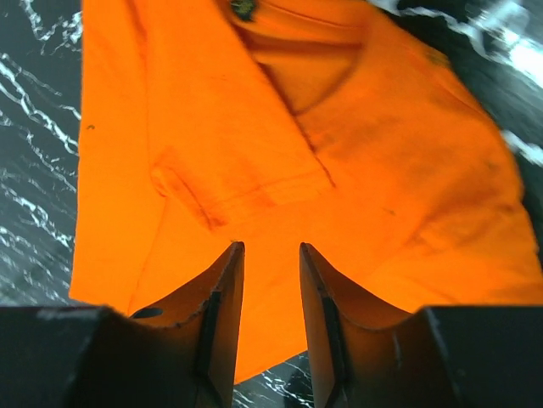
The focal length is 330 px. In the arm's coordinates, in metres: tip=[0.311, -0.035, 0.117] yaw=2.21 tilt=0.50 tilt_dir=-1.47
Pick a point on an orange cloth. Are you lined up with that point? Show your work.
Orange cloth: at (366, 157)
Where the gripper would land: (336, 154)
Offset right in the picture ≈ 0.021 m
Offset up in the picture ≈ 0.002 m
Picture right, in the arm's axes = (cos(yaw), sin(yaw)) = (cos(2.21), sin(2.21)) = (-0.597, 0.803)
Picture up, in the arm's axes = (-sin(yaw), cos(yaw)) = (-0.803, -0.597)
Move = offset right * picture right + offset up * picture up = 0.021 * (-0.597, 0.803) + 0.002 * (-0.803, -0.597) = (-0.014, 0.016) m
New position = tip + move = (0.311, -0.035) + (-0.014, 0.016) = (0.297, -0.019) m
Distance to move = sqrt((-0.014)^2 + 0.016^2) = 0.021 m
Lined up (within 0.02 m)? 0.021 >= 0.02, so no
